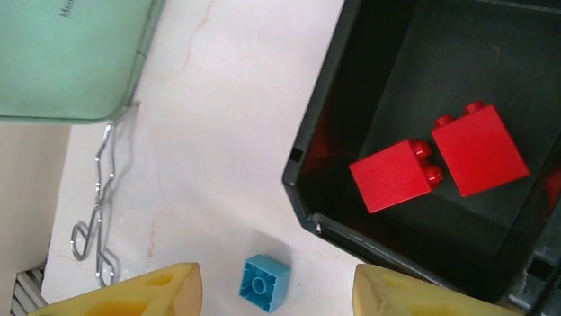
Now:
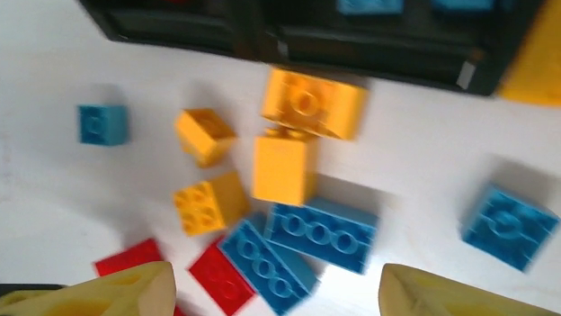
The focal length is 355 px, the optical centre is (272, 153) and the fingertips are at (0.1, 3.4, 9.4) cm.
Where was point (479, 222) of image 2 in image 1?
out of view
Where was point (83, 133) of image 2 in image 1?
[244, 287]
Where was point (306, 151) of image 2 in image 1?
out of view
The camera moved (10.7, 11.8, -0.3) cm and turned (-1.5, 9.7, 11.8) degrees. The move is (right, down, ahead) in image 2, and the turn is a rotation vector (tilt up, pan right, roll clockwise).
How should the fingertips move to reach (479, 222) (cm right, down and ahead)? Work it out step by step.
In image 1: out of view, so can't triangulate
Estimated depth ≈ 18.3 cm
Right of the camera = (x - centre x) × depth / focal length = (479 - 272) × 18.3 / 355 = 10.7 cm
Down from the camera = (y - centre y) × depth / focal length = (222 - 153) × 18.3 / 355 = 3.6 cm
From the fingertips = (right, down, depth) - fingertips = (10.7, 3.6, 18.3) - (0.1, 3.4, 9.4) = (10.6, 0.2, 8.9) cm
Between the fingers? no
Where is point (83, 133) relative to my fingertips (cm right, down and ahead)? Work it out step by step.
In image 1: (244, 287)
Lens distortion: small
Without the rotation = (244, 287) rotated by (1.5, -9.7, -11.8) degrees = (211, 288)
Parallax in y = 288 - 133 = 155 px
Pixels from centre = 288 - 153 = 135 px
Depth = (focal length × move down - pixels from centre × move ahead) / parallax = (355 × 11.8 - 135 × (-0.3)) / 155 = (4189 - (-40.5)) / 155 = 4229.5 / 155 = 27.3 cm
Right of the camera ≈ -14.7 cm
Down from the camera ≈ -1.6 cm
From the fingertips = (right, down, depth) - fingertips = (-14.7, -1.6, 27.3) - (0.1, 3.4, 9.4) = (-14.8, -5.0, 17.9) cm
Between the fingers? no
